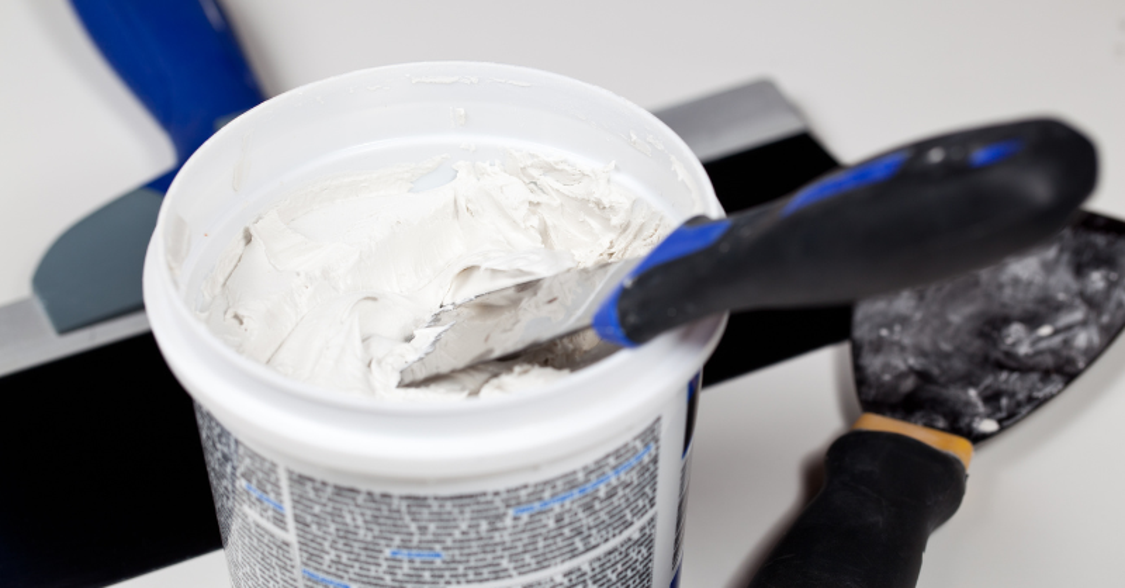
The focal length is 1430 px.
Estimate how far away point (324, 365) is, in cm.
34.3
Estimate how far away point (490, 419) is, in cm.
28.9
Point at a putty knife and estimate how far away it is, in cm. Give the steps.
Location: (800, 244)
Edges: (407, 367), (1093, 165)
Apparent size = √((1093 − 407)² + (367 − 165)²) = 715 px
Actual size ≈ 13.1 cm
Depth = focal length × actual size / apparent size = 1430 × 13.1 / 715 = 26.2 cm
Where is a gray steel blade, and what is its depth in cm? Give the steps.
Location: (515, 320)
Edges: (402, 370), (636, 263)
Apparent size = √((636 − 402)² + (370 − 263)²) = 257 px
Actual size ≈ 6.2 cm
Depth = focal length × actual size / apparent size = 1430 × 6.2 / 257 = 34.5 cm
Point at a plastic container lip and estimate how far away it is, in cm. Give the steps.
Location: (461, 407)
Edges: (145, 267), (723, 318)
Apparent size = √((723 − 145)² + (318 − 267)²) = 580 px
Actual size ≈ 12.3 cm
Depth = focal length × actual size / apparent size = 1430 × 12.3 / 580 = 30.3 cm
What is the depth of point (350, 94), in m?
0.37
